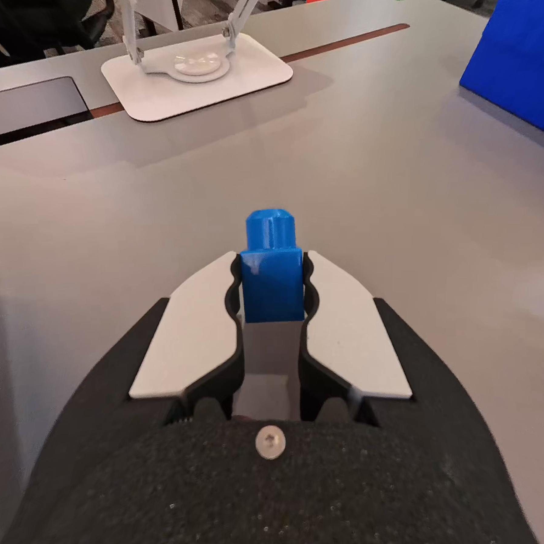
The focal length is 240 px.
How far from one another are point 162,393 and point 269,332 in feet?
0.372

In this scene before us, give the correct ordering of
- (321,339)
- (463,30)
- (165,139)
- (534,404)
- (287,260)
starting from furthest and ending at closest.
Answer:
(463,30)
(165,139)
(534,404)
(287,260)
(321,339)

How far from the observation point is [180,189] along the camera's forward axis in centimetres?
23.5

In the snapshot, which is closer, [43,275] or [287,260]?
[287,260]

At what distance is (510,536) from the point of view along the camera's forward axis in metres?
0.041

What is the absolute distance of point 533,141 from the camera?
0.278 metres

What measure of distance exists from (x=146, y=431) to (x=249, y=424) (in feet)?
0.077

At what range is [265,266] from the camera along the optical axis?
122mm

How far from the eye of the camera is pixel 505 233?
0.215 m

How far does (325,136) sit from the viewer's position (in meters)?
0.276

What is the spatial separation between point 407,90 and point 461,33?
0.238 meters

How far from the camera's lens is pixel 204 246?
20.5cm

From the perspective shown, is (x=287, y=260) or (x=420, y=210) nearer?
(x=287, y=260)

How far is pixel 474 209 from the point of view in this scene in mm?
228

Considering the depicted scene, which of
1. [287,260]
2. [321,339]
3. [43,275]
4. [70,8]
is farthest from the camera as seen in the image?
[70,8]

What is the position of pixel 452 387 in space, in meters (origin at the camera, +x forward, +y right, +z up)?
(0.063, 0.046, -0.030)

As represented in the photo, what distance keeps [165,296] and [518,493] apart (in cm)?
24.2

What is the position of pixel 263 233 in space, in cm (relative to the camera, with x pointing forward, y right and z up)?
(12.6, -0.4, 2.0)

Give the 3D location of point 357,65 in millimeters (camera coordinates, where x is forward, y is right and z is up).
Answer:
(355, 124, 301)

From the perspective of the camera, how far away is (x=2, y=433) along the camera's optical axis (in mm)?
142

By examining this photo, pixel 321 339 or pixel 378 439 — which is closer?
pixel 378 439

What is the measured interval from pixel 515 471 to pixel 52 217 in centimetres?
37.5

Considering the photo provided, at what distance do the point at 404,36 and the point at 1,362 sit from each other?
65.1 cm
